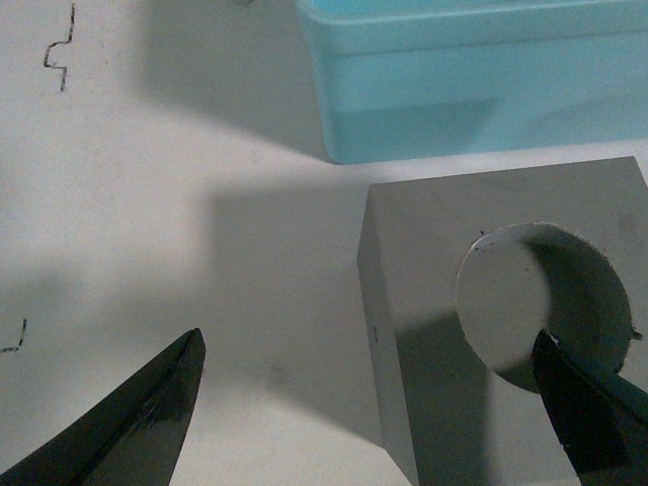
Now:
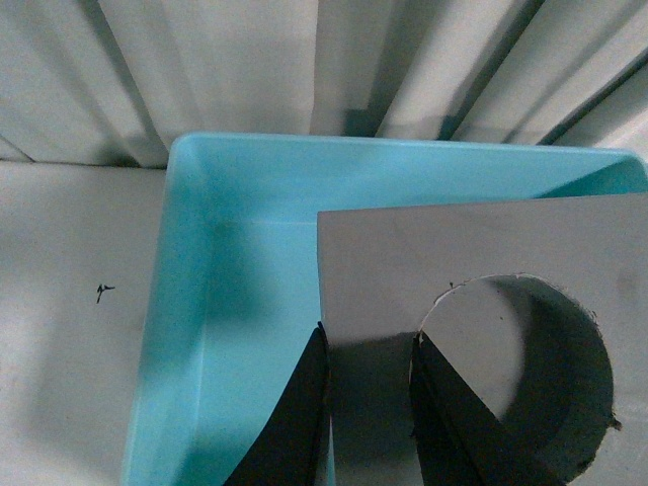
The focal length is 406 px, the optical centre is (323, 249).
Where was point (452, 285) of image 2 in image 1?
moved
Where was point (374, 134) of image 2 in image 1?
out of view
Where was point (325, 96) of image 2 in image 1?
out of view
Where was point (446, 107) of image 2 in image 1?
out of view
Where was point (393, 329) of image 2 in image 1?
moved
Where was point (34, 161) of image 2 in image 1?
out of view
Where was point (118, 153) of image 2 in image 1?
out of view
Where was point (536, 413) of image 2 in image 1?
moved
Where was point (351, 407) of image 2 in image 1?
moved
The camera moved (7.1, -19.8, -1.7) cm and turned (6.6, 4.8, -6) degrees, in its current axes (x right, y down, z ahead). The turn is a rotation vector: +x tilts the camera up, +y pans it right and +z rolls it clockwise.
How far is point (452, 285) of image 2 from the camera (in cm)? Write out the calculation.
Same point in image 1: it moved, so can't triangulate
Depth by eye ≈ 9.9 cm
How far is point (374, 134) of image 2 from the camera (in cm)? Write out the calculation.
Same point in image 1: out of view, so can't triangulate
Depth by eye ≈ 31.5 cm
